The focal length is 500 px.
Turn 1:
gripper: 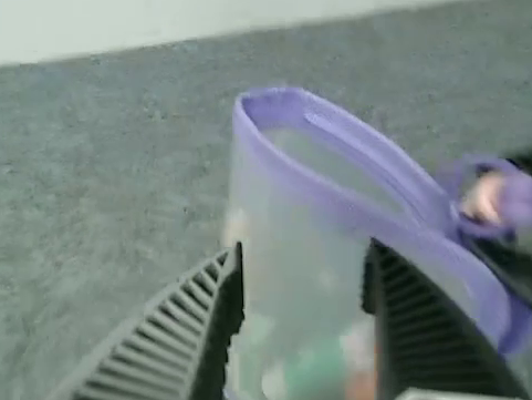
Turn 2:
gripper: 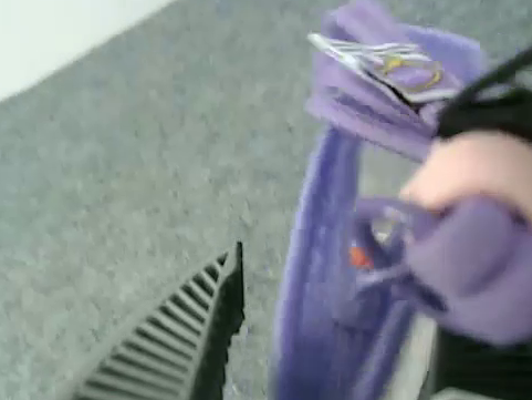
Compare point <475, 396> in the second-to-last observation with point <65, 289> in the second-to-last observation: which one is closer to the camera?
Pretty sure it's point <475, 396> in the second-to-last observation.
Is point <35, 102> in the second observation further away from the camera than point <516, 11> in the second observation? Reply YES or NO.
YES
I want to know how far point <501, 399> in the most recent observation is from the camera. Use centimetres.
Estimated at 7.7 centimetres.
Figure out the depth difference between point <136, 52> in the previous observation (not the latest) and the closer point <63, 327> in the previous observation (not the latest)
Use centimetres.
Point <136, 52> in the previous observation (not the latest) sits 16.2 centimetres further back.
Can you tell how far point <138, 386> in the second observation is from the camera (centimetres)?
Close to 8.4 centimetres.
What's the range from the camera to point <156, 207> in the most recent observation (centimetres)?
I'd say 38.8 centimetres.
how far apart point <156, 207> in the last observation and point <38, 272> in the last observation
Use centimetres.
Around 10.1 centimetres.
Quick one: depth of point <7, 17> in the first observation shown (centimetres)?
45.3 centimetres.
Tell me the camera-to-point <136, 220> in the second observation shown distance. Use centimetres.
Somewhere near 38.7 centimetres.
